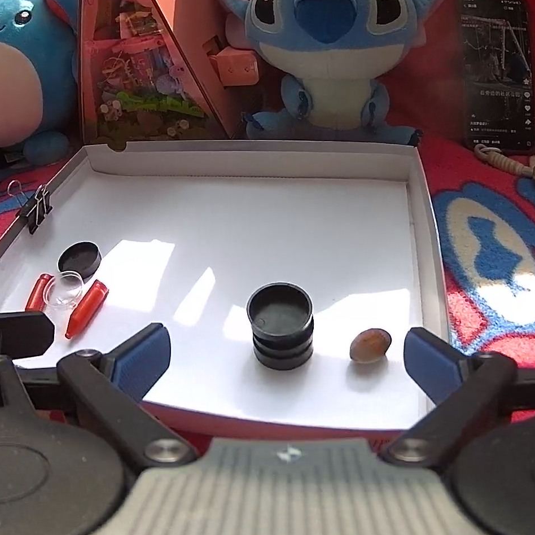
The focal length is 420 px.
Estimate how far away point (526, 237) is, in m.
0.276
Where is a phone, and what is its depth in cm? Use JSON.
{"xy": [500, 109], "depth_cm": 36.7}
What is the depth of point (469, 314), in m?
0.234
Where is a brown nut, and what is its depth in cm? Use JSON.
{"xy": [372, 343], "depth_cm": 21.0}
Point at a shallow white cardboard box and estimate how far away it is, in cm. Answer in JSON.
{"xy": [193, 224], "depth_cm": 31.1}
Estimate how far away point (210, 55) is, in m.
0.381
